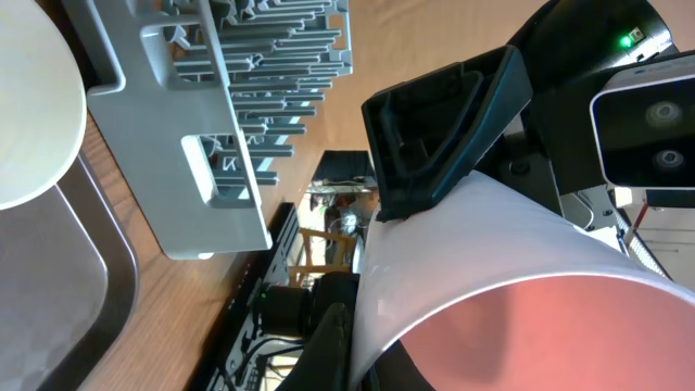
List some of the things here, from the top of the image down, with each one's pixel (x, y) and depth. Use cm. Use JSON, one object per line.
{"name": "gray dish rack", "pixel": [194, 102], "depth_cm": 22.7}
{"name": "white plate", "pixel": [43, 109], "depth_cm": 12.4}
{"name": "gray metal tray", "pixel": [68, 267], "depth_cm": 22.3}

